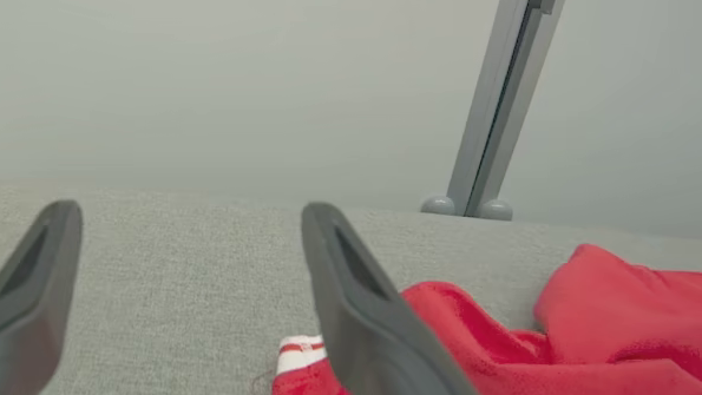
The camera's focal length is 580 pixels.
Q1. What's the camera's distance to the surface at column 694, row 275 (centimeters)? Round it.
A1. 41 centimeters.

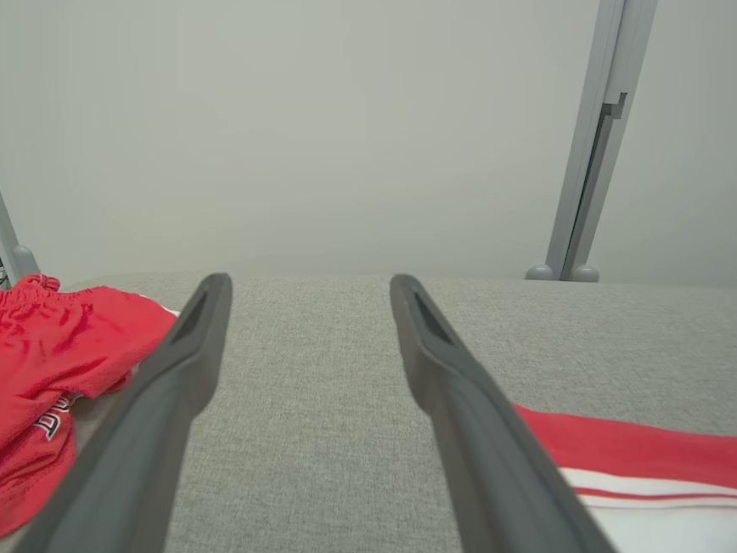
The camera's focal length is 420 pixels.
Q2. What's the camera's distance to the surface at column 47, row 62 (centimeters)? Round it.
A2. 59 centimeters.

